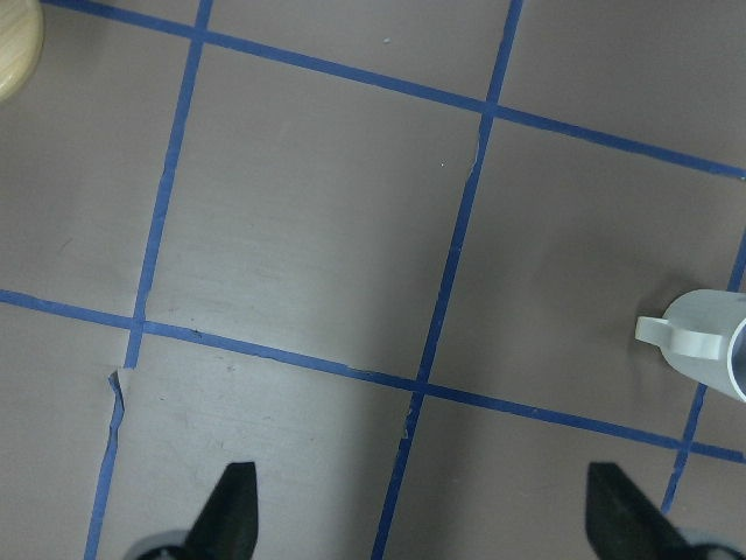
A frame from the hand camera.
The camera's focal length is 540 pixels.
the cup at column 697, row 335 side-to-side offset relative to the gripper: Right: 21.3 centimeters.
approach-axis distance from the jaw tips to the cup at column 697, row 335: 22.4 centimeters.
